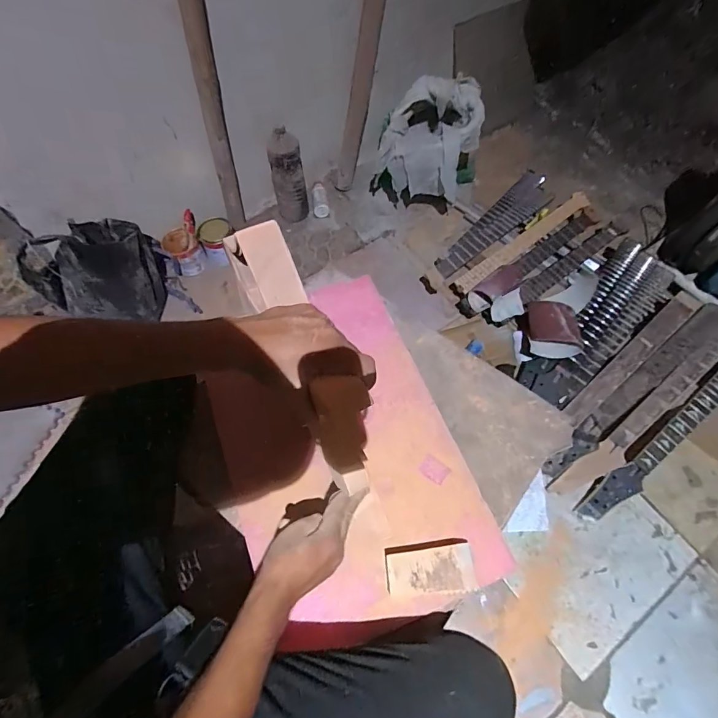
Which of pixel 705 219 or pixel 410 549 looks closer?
pixel 410 549

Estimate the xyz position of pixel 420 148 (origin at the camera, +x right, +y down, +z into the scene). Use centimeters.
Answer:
(17.4, -59.9, 115.5)

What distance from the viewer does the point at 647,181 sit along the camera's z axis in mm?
1402

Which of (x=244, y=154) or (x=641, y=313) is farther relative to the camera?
(x=244, y=154)

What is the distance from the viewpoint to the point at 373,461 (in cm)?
60.4

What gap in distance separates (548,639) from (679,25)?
1.699 metres

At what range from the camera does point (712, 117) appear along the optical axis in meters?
1.239

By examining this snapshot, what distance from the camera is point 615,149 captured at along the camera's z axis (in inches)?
56.98

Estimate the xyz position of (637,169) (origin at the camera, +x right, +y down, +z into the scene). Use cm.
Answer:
(97.7, -66.5, 142.1)

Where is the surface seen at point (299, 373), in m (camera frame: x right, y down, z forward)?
(-0.058, 0.014, 0.393)

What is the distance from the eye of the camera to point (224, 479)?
60.3 centimetres

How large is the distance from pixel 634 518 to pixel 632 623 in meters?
0.217

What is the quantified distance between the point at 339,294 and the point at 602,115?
1.349 meters

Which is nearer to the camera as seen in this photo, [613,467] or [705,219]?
[613,467]

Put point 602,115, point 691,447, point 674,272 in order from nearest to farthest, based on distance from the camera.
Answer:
point 691,447, point 674,272, point 602,115

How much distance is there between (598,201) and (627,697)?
1.438 m

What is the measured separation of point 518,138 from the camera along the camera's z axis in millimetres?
1560

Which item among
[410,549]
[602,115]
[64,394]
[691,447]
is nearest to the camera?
[64,394]

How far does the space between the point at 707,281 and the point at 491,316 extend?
591 mm

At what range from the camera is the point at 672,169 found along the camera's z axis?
4.477ft

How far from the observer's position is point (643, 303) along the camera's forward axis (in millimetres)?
1123

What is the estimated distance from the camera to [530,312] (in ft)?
3.448

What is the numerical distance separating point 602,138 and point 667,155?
21.5 cm
